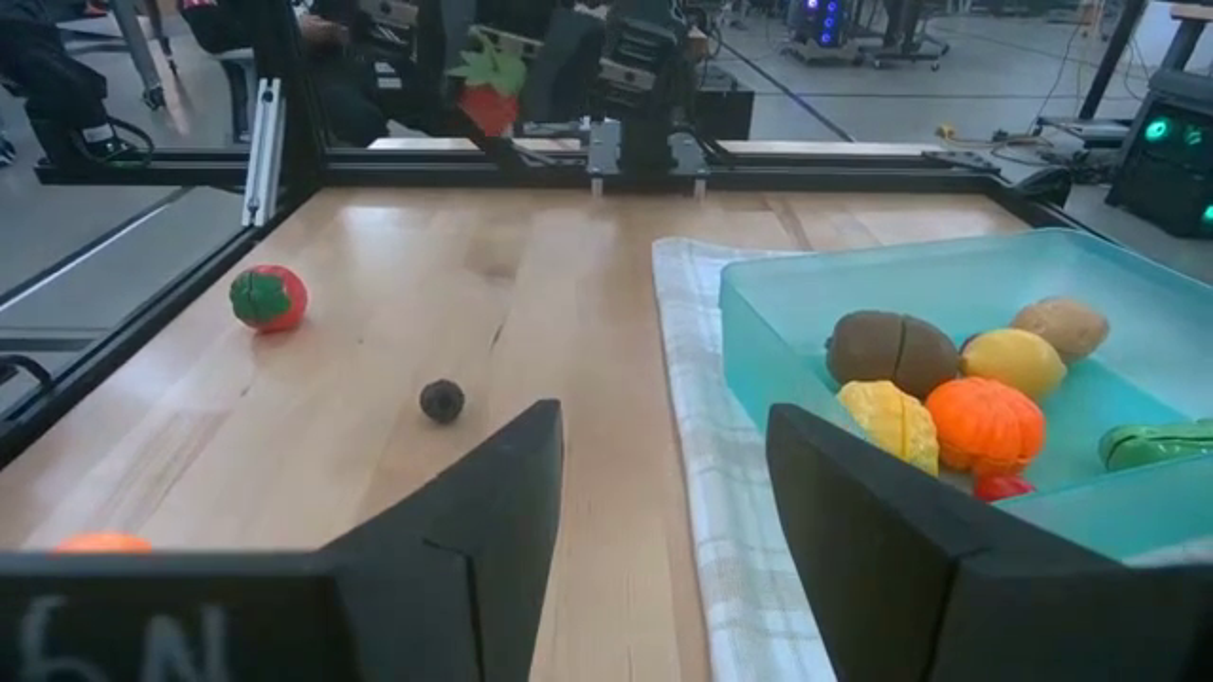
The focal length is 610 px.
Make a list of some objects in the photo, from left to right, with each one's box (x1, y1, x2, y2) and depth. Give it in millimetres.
red green toy tomato: [229, 265, 309, 333]; 388 mm
small black ball: [419, 379, 464, 424]; 327 mm
white checkered cloth: [652, 239, 834, 682]; 228 mm
teal plastic bin: [720, 229, 1213, 559]; 357 mm
brown toy potato: [826, 311, 959, 400]; 317 mm
yellow toy lemon: [838, 381, 938, 476]; 268 mm
orange toy pumpkin: [927, 377, 1044, 477]; 283 mm
yellow toy lemon: [961, 328, 1067, 402]; 321 mm
red green toy tomato: [972, 476, 1035, 502]; 274 mm
brown toy potato: [1010, 297, 1109, 364]; 354 mm
green toy cucumber: [1099, 419, 1213, 472]; 278 mm

